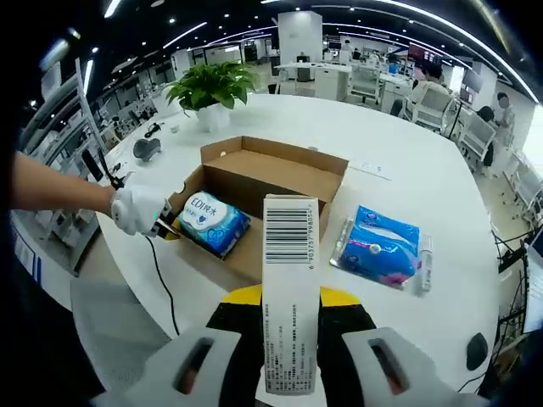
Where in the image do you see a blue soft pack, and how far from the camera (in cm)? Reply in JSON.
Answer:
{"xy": [379, 246], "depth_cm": 24.6}

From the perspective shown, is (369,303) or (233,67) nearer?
(369,303)

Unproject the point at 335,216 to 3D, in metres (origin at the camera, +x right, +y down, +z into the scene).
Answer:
(0.105, 0.019, 0.363)

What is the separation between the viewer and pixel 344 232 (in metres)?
0.34

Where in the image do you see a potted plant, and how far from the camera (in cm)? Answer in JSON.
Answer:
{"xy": [208, 85], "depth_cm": 51.2}

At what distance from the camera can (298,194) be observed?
293 mm

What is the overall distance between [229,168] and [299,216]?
0.30 metres

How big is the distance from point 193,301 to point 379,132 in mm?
806

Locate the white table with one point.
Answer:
[441,195]

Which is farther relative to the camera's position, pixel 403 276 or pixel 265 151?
pixel 265 151

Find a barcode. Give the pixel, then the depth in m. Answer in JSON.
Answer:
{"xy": [288, 237], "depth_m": 0.085}

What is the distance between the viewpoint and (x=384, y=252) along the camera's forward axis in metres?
0.24

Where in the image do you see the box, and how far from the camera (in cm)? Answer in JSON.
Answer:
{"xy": [280, 174], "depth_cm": 35.1}

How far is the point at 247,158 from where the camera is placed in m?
0.42

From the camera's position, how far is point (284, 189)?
30.1 cm

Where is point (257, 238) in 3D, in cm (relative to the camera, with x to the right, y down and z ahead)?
(-5.3, 6.0, 34.1)

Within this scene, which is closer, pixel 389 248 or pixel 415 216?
pixel 389 248

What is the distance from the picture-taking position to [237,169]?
35.0 cm

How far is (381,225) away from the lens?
27.2 centimetres

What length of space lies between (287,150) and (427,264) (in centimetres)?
40.1

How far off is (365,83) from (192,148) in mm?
2867

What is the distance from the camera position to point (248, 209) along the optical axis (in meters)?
0.38

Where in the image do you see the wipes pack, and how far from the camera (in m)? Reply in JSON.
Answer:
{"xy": [208, 222], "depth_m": 0.299}
